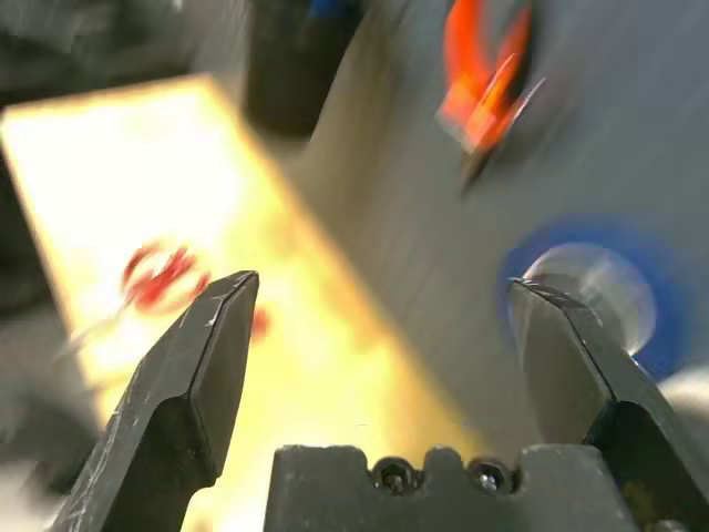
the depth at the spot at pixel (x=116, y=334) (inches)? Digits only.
17.5
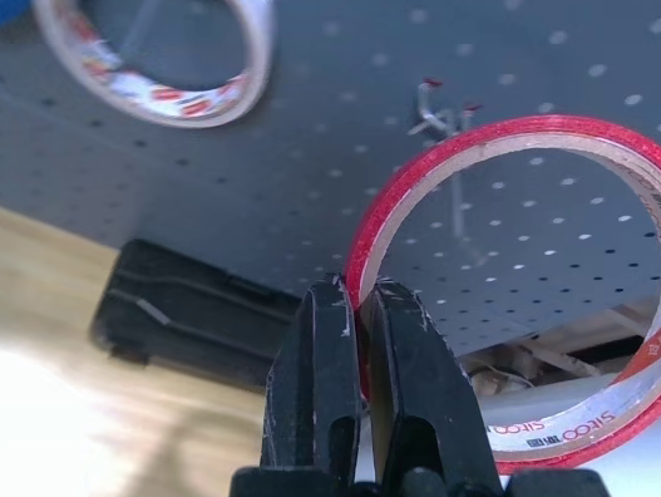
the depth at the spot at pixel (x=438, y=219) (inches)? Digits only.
11.7
